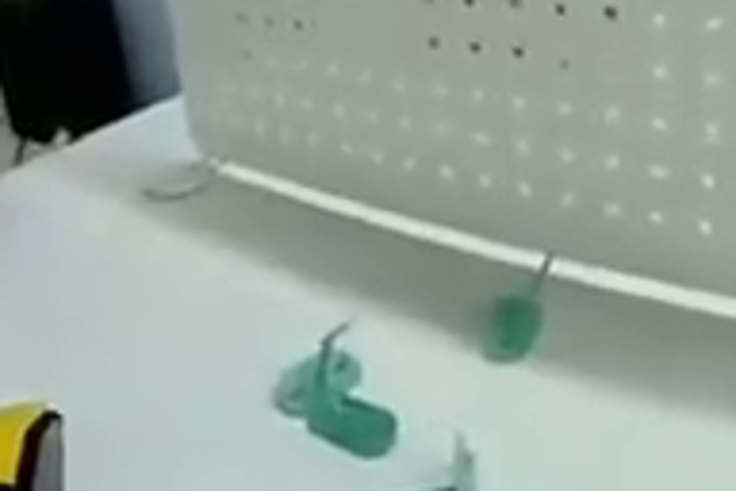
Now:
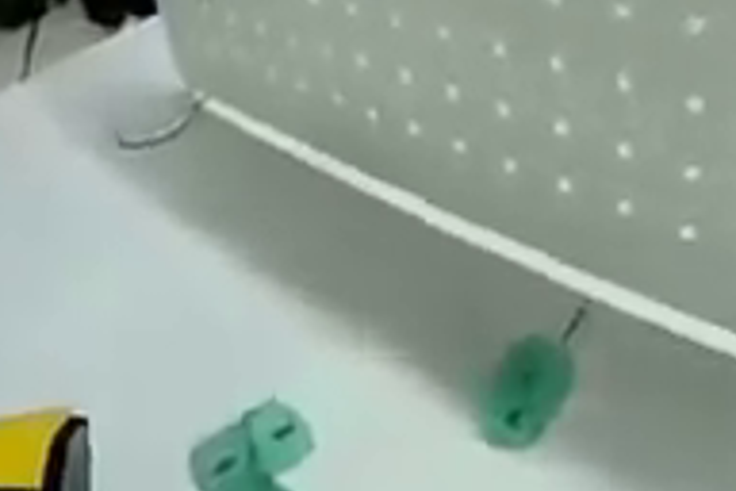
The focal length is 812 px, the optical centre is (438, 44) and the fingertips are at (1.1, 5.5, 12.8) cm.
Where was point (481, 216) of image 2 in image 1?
[464, 224]
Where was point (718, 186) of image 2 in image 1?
[657, 176]
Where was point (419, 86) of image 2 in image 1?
[416, 131]
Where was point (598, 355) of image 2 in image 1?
[560, 301]
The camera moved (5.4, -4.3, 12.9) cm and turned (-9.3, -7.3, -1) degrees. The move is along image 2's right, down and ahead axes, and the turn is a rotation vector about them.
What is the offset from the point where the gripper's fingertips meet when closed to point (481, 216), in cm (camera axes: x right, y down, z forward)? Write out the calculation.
In image 1: (464, 224)
Lens distortion: small
Corrected for the turn = (464, 224) rotated by (9.3, 7.3, 1) degrees = (565, 92)
Shift in y = 92 - 216 = -124 px
Pixels from centre = 92 - 44 = 48 px
Depth = (focal length × move down - pixels from centre × move ahead) / shift = (812 × (-4.3) - 48 × 12.9) / (-124) = (-3491.6 - 619.2) / (-124) = -4110.8 / (-124) = 33.2 cm
Right of the camera = (x - centre x) × depth / focal length = (481 - 438) × 33.2 / 812 = 1.8 cm
Down from the camera = (y - centre y) × depth / focal length = (216 - 44) × 33.2 / 812 = 7.0 cm
From the fingertips = (right, down, depth) - fingertips = (1.8, 7.0, 33.2) - (1.1, 5.5, 12.8) = (0.7, 1.5, 20.4) cm
Between the fingers? no
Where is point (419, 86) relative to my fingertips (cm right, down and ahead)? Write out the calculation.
In image 1: (416, 131)
Lens distortion: small
Corrected for the turn = (416, 131) rotated by (9.3, 7.3, 1) degrees = (519, -1)
Shift in x = 519 - 419 = 100 px
Pixels from centre = 519 - 438 = 81 px
Depth = (focal length × move right - pixels from centre × move ahead) / shift = (812 × 5.4 - 81 × 12.9) / 100 = (4384.8 - 1044.9) / 100 = 3339.9 / 100 = 33.4 cm
Right of the camera = (x - centre x) × depth / focal length = (419 - 438) × 33.4 / 812 = -0.8 cm
Down from the camera = (y - centre y) × depth / focal length = (86 - 44) × 33.4 / 812 = 1.7 cm
From the fingertips = (right, down, depth) - fingertips = (-0.8, 1.7, 33.4) - (1.1, 5.5, 12.8) = (-1.9, -3.8, 20.6) cm
Between the fingers? no
